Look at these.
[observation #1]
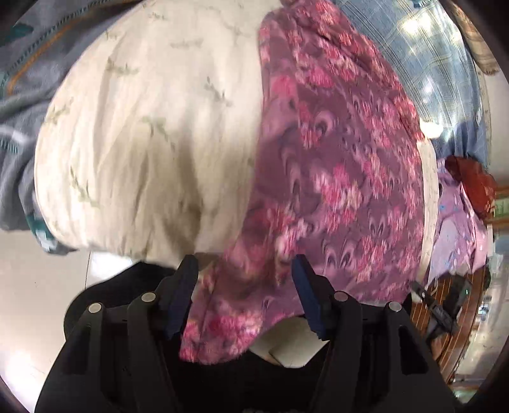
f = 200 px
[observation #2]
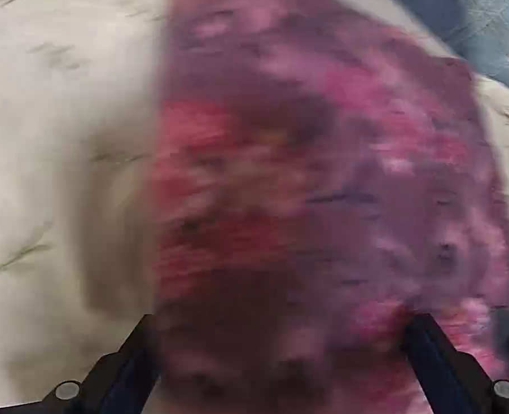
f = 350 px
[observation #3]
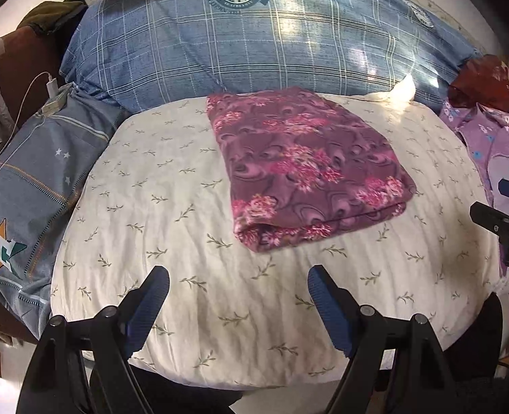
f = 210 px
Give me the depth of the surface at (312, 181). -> about 204 mm
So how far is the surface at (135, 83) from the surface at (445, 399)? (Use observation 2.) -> about 145 mm
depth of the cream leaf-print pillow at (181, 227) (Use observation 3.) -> about 214 mm
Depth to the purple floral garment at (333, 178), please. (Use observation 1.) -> about 155 mm
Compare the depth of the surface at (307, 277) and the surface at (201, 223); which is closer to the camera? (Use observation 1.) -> the surface at (307, 277)
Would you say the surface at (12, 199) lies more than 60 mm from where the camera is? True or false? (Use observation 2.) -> true
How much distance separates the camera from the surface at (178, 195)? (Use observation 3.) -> about 240 mm
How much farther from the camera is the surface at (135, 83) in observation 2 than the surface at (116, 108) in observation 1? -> 37 mm
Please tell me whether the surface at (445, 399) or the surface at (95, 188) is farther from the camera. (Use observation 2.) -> the surface at (95, 188)
